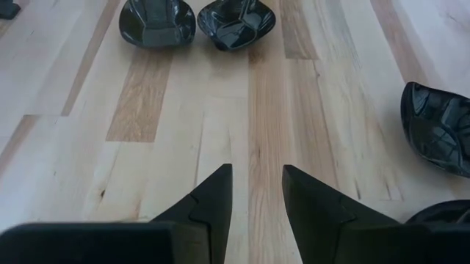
1. In the wrist view, how should the gripper be shifted to sit in line with the glossy black plate located at (236, 21)? Measure in centimetres. Use a full sentence.
Aligning the claw with the glossy black plate located at (236, 21) in the tool frame takes 1.0 cm to the left and 8.0 cm up.
